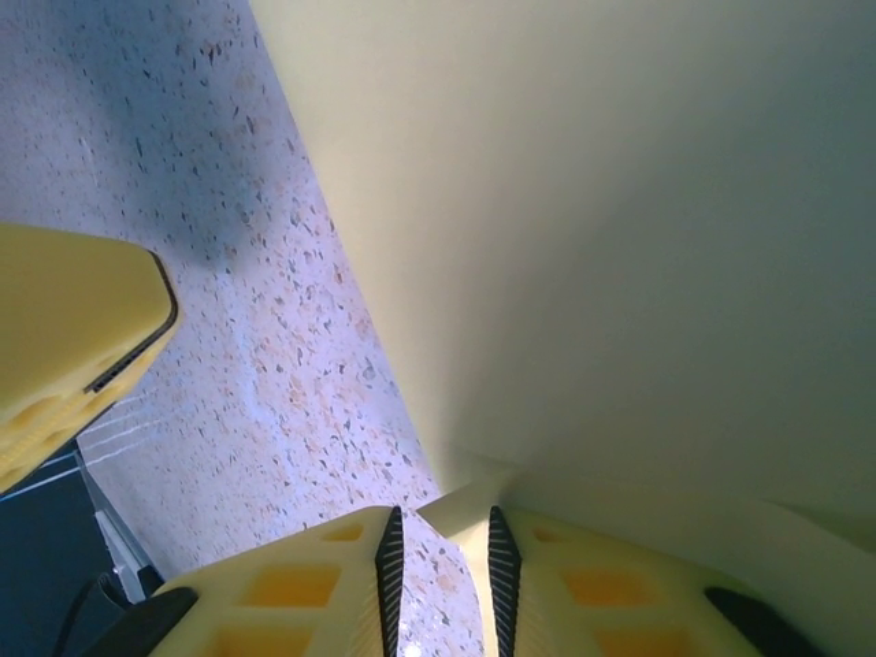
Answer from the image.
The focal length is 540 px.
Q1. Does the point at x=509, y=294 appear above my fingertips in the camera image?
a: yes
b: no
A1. a

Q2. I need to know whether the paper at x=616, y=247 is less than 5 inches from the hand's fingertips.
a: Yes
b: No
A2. a

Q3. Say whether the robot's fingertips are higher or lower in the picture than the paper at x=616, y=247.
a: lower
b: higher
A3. a

